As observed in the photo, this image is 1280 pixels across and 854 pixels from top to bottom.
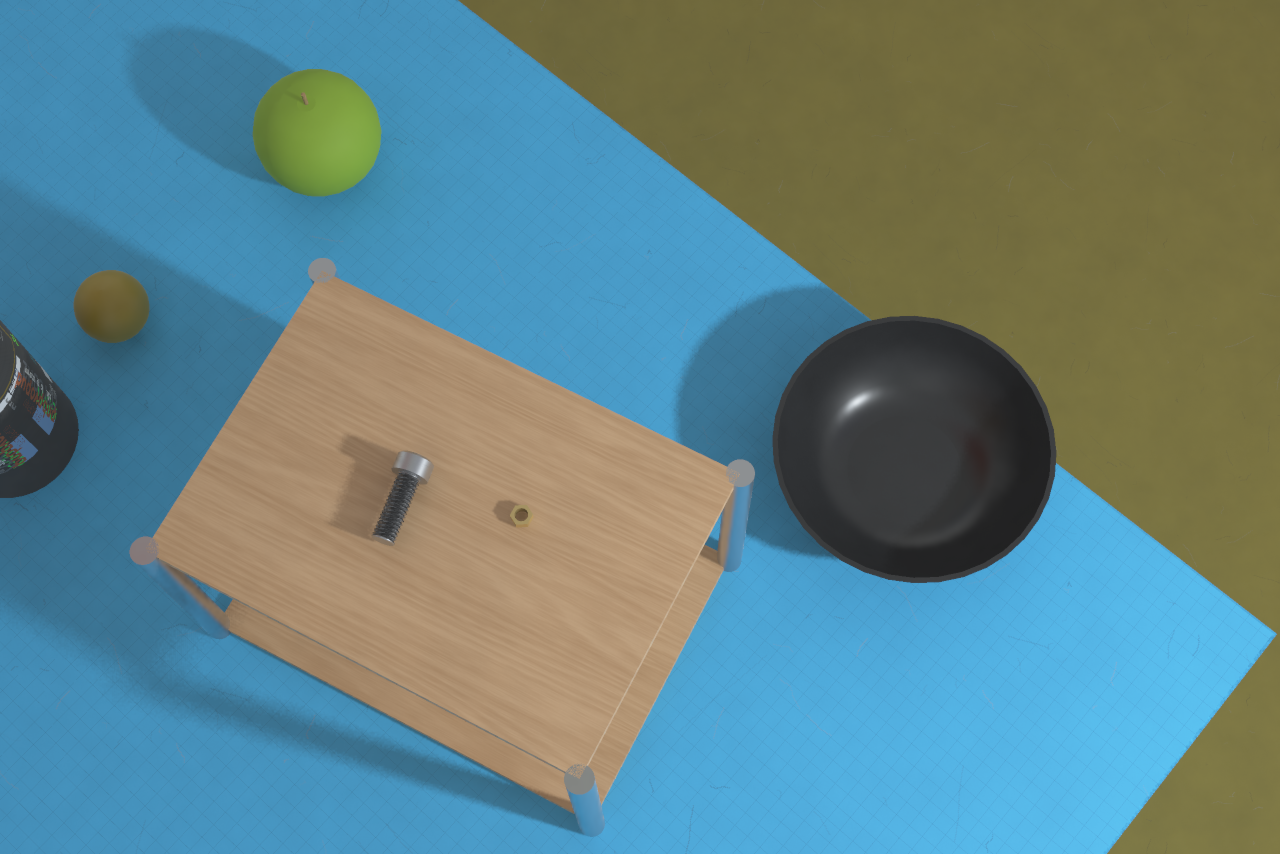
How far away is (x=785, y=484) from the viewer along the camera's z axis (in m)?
0.978

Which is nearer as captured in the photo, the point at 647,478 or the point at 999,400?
the point at 647,478

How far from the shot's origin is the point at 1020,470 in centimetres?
100.1

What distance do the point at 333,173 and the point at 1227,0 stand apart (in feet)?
4.030

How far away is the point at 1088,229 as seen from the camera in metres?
1.822

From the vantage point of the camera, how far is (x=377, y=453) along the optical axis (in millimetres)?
868

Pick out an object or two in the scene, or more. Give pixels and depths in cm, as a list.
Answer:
- ball (111, 306): 102.3 cm
- nut (520, 509): 85.4 cm

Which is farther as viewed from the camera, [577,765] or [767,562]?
[767,562]

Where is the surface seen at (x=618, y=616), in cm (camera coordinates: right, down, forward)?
(-1.0, 8.9, 83.9)

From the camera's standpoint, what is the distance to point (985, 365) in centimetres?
101.3

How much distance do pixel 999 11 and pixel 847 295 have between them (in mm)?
376

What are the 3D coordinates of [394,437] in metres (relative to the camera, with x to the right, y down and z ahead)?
(-0.120, 0.005, 0.871)

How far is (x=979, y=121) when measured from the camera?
1.866m

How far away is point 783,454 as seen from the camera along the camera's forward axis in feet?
3.251

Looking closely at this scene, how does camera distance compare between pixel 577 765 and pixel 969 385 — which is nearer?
pixel 577 765

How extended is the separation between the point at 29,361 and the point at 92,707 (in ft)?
0.636

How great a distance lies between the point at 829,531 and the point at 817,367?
0.094 metres

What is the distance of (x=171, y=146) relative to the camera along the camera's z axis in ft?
3.621
